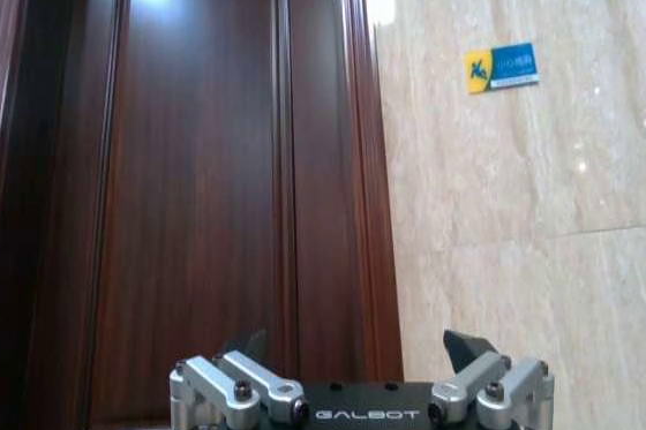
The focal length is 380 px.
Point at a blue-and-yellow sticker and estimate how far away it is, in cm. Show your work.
Pixel: (510, 66)
Edge pixels: (467, 73), (536, 61)
Span in pixels = √((536 - 467)² + (73 - 61)²) = 70 px
Physical span ≈ 12.0 cm
Depth = focal length × physical span / span in pixels = 380 × 12.0 / 70 = 65.1 cm
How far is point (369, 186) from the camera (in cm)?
63.7
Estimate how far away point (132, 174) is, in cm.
83.5
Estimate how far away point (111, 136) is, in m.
0.862
